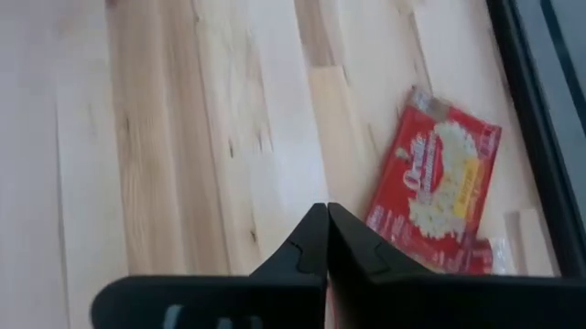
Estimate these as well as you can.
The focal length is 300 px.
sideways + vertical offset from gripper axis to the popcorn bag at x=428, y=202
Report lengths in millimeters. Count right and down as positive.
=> [111, 73]
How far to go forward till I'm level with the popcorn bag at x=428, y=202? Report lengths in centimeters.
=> 15.1
